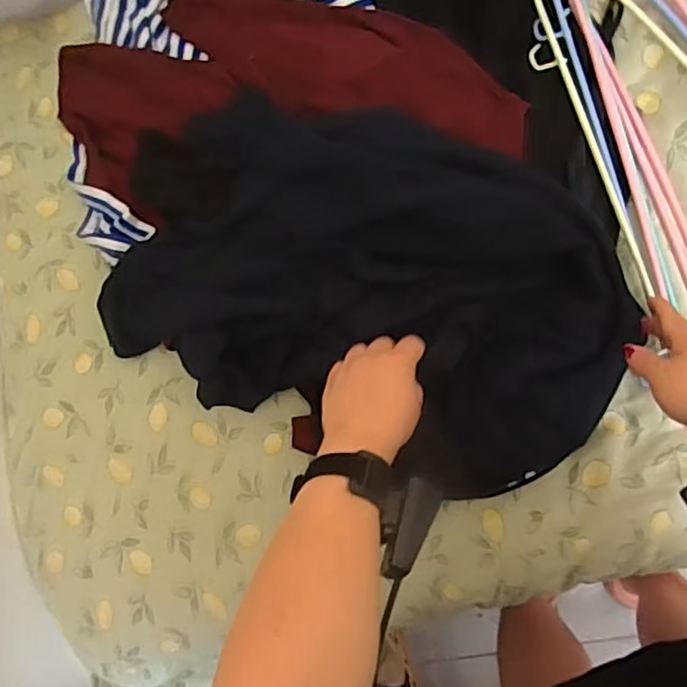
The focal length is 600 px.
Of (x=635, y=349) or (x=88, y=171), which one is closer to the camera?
(x=635, y=349)

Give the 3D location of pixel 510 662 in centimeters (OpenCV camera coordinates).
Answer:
(23.3, 44.4, 82.2)

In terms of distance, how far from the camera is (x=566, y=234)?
49.1 cm

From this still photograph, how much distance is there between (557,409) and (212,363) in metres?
0.318

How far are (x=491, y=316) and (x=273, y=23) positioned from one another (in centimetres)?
36.9

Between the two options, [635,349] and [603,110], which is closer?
[635,349]

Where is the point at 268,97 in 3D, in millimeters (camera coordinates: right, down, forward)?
(-72, -239, 580)

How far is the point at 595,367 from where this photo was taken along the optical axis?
0.496 meters

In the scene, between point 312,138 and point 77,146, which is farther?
point 77,146

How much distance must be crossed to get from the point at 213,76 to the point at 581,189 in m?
0.383

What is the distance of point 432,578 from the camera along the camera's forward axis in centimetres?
57.3

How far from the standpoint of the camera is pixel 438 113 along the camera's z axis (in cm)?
54.0

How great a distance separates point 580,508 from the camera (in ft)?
1.819

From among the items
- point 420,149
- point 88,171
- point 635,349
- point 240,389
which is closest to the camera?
point 635,349

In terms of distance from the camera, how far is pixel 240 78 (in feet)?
1.965

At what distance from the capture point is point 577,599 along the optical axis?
1150mm

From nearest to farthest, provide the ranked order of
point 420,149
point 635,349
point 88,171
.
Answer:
point 635,349, point 420,149, point 88,171

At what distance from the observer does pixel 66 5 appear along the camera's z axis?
25.78 inches

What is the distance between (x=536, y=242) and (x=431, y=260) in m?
0.090

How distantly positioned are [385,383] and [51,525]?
41.5 centimetres

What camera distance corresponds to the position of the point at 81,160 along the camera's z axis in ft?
2.132

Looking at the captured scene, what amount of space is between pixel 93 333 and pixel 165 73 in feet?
0.928

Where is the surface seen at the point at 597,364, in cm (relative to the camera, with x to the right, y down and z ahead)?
(21.6, 1.8, 49.4)
